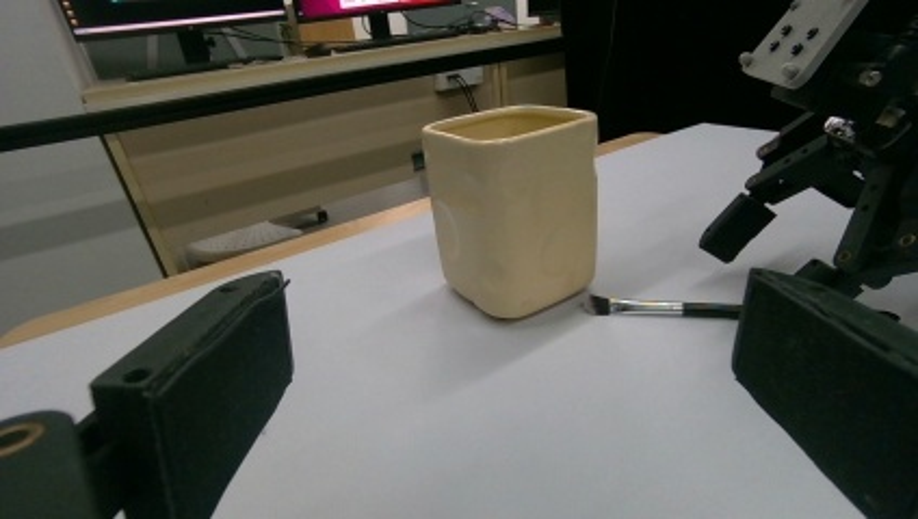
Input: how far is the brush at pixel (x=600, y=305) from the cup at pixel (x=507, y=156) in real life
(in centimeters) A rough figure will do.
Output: About 11 centimeters.
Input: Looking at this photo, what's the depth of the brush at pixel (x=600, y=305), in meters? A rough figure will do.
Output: About 0.28 meters.
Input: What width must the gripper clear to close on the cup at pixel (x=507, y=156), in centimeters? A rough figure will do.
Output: About 10 centimeters.
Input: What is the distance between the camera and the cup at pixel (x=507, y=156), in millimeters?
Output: About 230 millimeters.
